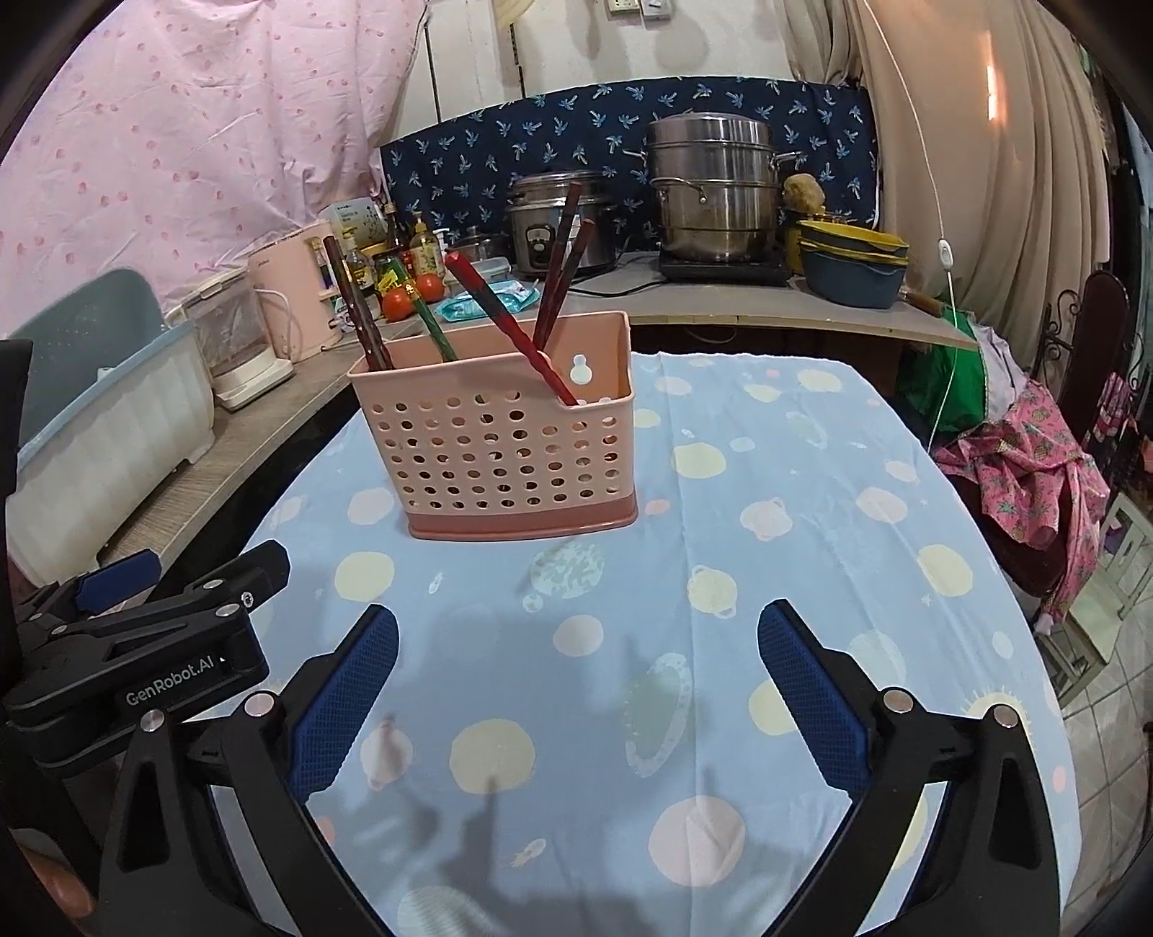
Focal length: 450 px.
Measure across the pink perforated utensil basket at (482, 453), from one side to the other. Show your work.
Actual size ~ 16.2 cm
Edge pixels: (486, 321), (504, 539)
Size in the image = sqrt((504 - 486)**2 + (539 - 321)**2) = 219 px
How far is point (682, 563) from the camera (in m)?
0.297
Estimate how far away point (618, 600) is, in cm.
28.0
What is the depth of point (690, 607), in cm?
26.8
